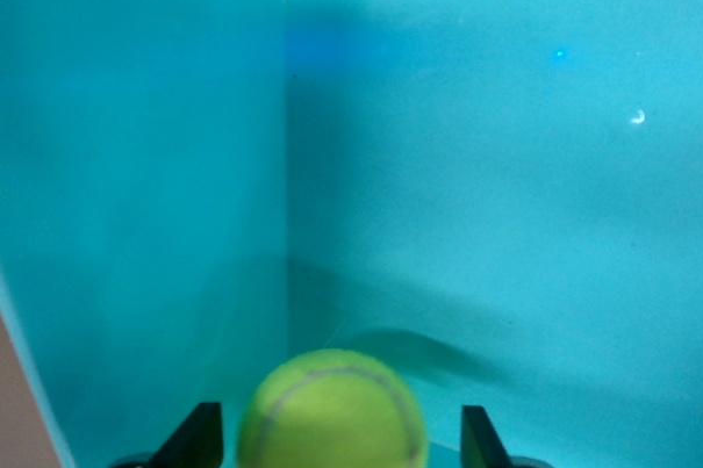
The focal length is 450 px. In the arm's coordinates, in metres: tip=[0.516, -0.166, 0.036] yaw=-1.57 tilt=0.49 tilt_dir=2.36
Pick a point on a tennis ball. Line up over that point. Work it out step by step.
Tennis ball: pixel (334, 445)
Spot straight below the gripper: (345, 419)
Error right in the picture ≈ 0.006 m (measured parallel to the ground, though from here the point appears left of the landing spot)
Error up in the picture ≈ 0.013 m (measured parallel to the ground, though from here the point appears below the landing spot)
Picture right, in the arm's axes = (cos(yaw), sin(yaw)) = (cos(-1.57), sin(-1.57)) = (0.001, -1.000)
Picture up, in the arm's axes = (-sin(yaw), cos(yaw)) = (1.000, 0.001)
Move = error right · picture right + error up · picture up = 0.006 · (0.001, -1.000) + 0.013 · (1.000, 0.001) = (0.013, -0.006) m
Goal = tip + move = (0.516, -0.166) + (0.013, -0.006) = (0.529, -0.172) m
Distance to move = √(0.013² + (-0.006)²) = 0.014 m
Lined up to begin with (within 0.02 m)? 0.014 < 0.02, so yes
